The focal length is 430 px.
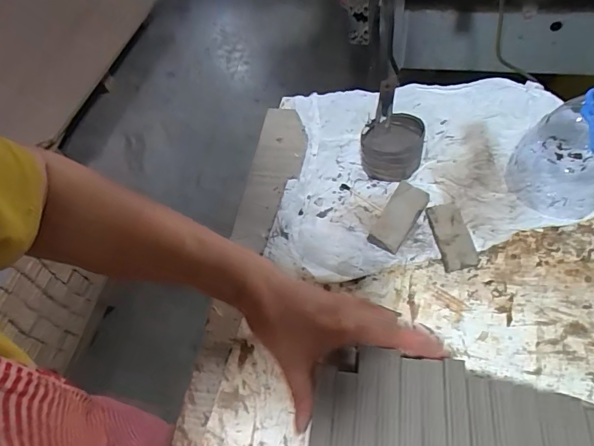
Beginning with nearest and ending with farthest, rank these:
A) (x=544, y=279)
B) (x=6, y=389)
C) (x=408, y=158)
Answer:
1. (x=6, y=389)
2. (x=544, y=279)
3. (x=408, y=158)

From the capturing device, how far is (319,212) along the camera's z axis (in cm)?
45.4

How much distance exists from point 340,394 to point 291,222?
0.643 ft

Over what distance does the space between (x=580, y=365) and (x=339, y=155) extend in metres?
0.317

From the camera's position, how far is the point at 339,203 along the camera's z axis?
455mm

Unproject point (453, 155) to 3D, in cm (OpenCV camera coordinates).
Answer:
(16.8, -7.2, 44.5)

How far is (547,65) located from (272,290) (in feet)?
4.960

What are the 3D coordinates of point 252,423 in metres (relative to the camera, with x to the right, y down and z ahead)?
(-0.035, 0.163, 0.349)

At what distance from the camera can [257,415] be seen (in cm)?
35.2

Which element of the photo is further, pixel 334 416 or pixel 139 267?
pixel 139 267

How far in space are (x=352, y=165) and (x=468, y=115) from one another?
145 mm

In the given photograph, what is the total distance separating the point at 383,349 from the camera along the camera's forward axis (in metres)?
0.313

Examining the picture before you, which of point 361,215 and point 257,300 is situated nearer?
point 257,300

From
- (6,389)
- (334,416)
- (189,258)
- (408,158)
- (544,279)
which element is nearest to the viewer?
(6,389)

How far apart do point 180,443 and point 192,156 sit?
1.934 meters

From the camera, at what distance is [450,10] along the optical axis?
133.0 cm

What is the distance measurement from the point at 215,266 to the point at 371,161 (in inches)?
7.91

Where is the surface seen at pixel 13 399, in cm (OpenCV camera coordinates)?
(-12.4, 7.7, 19.7)

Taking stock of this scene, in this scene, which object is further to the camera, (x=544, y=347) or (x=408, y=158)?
(x=408, y=158)

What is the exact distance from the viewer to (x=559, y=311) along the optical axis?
36.2cm

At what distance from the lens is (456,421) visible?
0.930ft

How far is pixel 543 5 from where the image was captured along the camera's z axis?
3.902 ft

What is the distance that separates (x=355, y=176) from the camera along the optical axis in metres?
0.474
